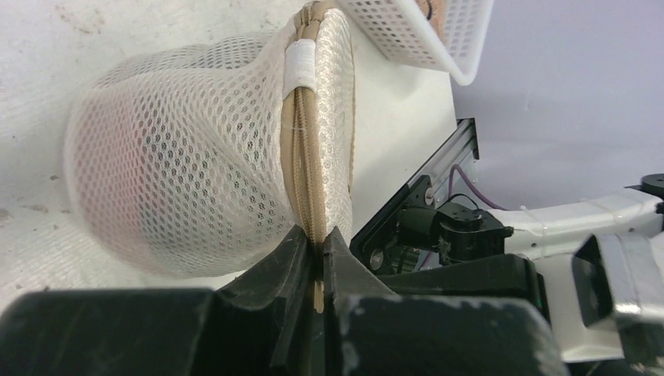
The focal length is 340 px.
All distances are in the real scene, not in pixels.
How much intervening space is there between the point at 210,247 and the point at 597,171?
675 mm

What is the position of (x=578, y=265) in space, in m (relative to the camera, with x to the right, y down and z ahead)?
(0.141, 0.042, 0.191)

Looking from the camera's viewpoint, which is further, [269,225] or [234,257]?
[234,257]

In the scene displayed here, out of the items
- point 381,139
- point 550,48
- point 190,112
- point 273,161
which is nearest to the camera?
point 273,161

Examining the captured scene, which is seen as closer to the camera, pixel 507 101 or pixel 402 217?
pixel 402 217

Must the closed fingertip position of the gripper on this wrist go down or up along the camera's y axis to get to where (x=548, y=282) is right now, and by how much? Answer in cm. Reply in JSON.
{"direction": "down", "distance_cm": 3.8}

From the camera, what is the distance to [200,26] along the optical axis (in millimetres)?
271

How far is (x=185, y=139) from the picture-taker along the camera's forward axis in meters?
0.16

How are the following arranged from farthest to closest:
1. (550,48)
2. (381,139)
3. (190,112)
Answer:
(550,48)
(381,139)
(190,112)

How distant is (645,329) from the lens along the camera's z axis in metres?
0.15

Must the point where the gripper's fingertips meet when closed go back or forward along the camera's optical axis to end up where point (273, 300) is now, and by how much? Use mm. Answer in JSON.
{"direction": "back", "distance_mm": 82}

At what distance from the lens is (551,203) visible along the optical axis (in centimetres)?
67.0

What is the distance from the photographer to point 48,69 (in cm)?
20.5

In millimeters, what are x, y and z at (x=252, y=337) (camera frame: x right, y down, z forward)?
(-11, 21, 48)

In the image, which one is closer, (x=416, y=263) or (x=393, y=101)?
(x=393, y=101)

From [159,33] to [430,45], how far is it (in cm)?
24.7

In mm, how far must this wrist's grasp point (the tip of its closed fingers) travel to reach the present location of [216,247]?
58

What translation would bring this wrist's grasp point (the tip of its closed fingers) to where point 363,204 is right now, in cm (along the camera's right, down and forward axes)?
(5.0, 0.0, 30.5)

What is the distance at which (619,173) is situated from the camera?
1.856ft

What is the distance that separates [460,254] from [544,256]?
10.1cm

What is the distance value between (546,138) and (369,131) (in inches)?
15.00

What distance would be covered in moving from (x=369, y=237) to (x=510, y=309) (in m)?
0.43

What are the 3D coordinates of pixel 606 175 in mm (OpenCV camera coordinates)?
(479, -30, 580)

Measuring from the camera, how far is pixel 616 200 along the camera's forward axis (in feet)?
1.42

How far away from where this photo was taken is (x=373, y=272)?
479 mm

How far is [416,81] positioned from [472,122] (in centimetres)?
23.9

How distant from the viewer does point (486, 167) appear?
2.371 ft
